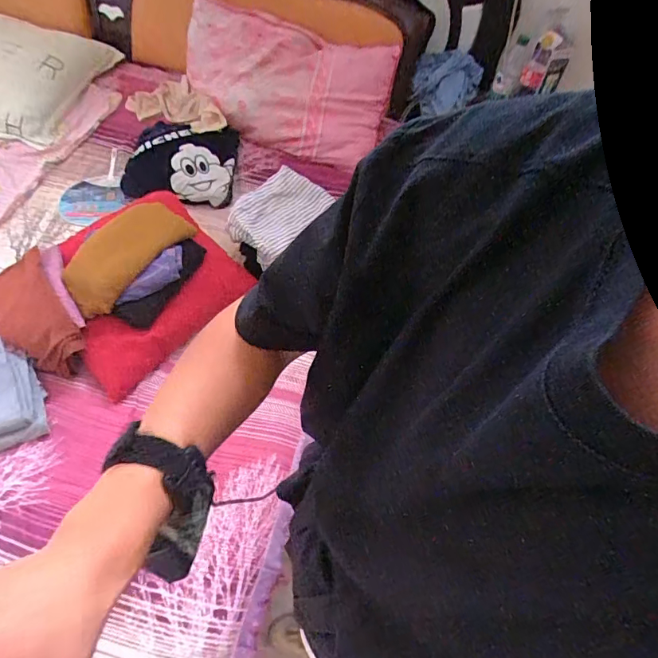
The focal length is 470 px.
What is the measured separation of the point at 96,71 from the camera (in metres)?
1.476

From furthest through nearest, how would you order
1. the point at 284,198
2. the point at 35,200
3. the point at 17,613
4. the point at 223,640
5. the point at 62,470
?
the point at 35,200, the point at 284,198, the point at 62,470, the point at 223,640, the point at 17,613

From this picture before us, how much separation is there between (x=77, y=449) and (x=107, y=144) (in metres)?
0.966

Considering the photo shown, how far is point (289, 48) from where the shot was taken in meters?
1.304

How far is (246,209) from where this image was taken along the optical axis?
42.61 inches

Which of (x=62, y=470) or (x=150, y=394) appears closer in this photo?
(x=62, y=470)

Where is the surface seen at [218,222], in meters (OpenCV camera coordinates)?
(-0.295, -0.285, 1.250)

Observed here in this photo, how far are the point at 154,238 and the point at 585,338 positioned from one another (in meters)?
0.961

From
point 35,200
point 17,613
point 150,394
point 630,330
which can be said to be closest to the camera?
point 17,613

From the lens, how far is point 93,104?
1.454 meters

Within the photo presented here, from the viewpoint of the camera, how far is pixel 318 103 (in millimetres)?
1244

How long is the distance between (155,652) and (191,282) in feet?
2.260

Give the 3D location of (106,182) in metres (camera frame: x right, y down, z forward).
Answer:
(-0.648, -0.428, 1.358)

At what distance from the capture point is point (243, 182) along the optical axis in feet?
4.336

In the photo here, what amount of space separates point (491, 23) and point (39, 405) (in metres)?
1.436

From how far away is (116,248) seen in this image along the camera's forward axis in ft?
3.381

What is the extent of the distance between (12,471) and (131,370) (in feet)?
0.935

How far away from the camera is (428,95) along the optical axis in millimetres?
1328

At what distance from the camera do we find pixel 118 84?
147.0cm

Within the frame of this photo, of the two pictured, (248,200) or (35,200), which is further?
(35,200)

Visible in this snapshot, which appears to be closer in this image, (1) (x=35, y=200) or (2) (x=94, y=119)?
(1) (x=35, y=200)

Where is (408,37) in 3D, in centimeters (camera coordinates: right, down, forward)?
(21.6, -79.3, 127.1)

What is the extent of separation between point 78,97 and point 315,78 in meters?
0.777
